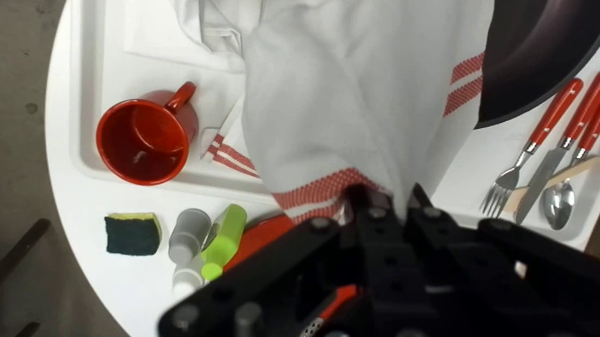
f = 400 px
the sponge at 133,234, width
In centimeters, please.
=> I'd say 7.0 centimeters.
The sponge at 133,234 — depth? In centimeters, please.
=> The depth is 51.2 centimeters.
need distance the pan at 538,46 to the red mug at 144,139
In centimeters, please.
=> Best guess: 45.5 centimeters.
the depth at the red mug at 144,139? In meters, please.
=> It's about 0.481 meters away.
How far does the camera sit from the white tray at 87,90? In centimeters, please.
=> The depth is 45.1 centimeters.
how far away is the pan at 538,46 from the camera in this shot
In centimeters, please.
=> It's about 42.3 centimeters away.
